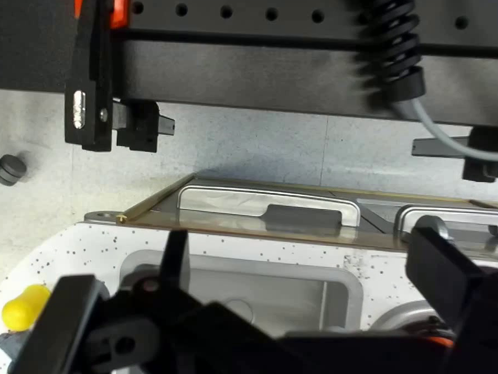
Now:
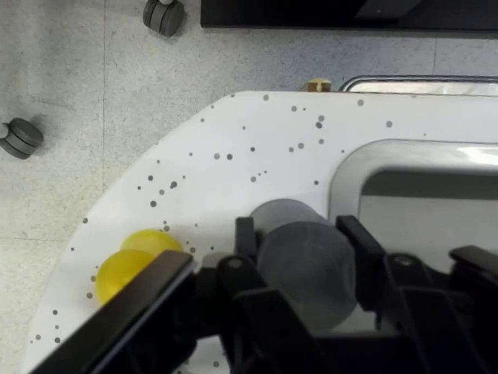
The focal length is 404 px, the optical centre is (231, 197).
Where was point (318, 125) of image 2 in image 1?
[114, 241]
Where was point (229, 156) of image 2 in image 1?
[73, 252]
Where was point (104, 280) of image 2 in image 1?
[5, 313]
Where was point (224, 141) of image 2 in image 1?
[71, 245]
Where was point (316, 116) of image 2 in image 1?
[113, 237]
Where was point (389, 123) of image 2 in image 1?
[146, 242]
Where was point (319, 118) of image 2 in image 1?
[115, 237]
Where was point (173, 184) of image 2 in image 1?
[48, 263]
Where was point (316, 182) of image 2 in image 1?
[114, 266]
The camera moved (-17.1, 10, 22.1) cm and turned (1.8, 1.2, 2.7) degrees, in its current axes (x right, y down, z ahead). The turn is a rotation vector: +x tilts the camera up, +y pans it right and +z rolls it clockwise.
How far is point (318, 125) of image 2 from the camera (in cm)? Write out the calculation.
Match in image 1: (114, 241)
Lens distortion: small
Corrected for the turn = (114, 241) rotated by (-1.8, -1.2, -2.7) degrees = (107, 260)
Shift in x = 107 - 318 = -211 px
Pixels from centre = 107 - 231 = -124 px
Depth = (focal length * move right - pixels from centre * move ahead) / shift = (404 * (-17.1) - (-124) * 22.1) / (-211) = (-6908.4 - (-2740.4)) / (-211) = -4168 / (-211) = 19.8 cm
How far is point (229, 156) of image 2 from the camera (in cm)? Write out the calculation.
Match in image 1: (73, 252)
Lens distortion: small
Corrected for the turn = (73, 252) rotated by (-1.8, -1.2, -2.7) degrees = (65, 273)
Shift in x = 65 - 229 = -164 px
Pixels from centre = 65 - 231 = -166 px
Depth = (focal length * move right - pixels from centre * move ahead) / shift = (404 * (-17.1) - (-166) * 22.1) / (-164) = (-6908.4 - (-3668.6)) / (-164) = -3239.8 / (-164) = 19.8 cm
